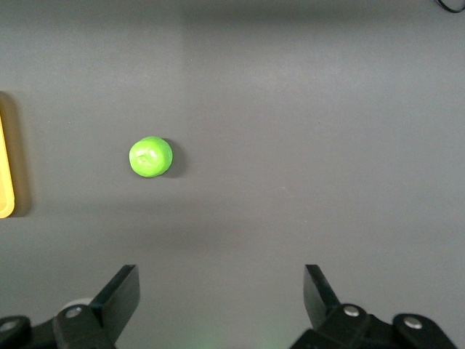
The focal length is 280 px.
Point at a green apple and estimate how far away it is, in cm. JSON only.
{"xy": [151, 155], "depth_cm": 50.5}
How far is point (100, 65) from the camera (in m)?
0.540
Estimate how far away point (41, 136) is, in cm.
57.3
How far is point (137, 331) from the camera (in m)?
0.657
